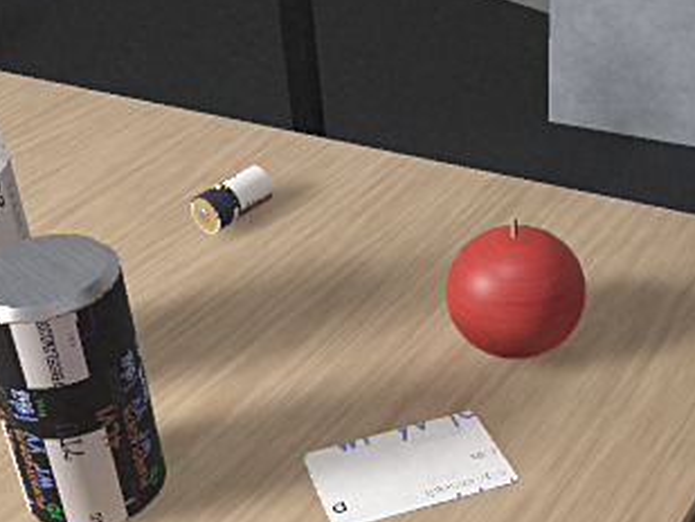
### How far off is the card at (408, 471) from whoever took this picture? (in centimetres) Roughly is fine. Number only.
52

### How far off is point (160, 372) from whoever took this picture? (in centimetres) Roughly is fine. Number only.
60

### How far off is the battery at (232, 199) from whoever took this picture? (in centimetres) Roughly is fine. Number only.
72

